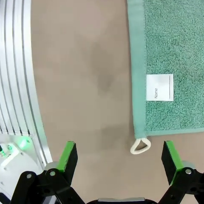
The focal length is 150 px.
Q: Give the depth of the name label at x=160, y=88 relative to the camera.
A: about 0.174 metres
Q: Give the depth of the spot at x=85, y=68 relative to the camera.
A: about 0.180 metres
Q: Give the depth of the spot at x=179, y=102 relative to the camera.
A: about 0.176 metres
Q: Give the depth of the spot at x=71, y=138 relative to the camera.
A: about 0.215 metres
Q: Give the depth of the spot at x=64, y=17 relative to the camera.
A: about 0.162 metres
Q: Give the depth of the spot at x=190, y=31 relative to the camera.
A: about 0.147 metres
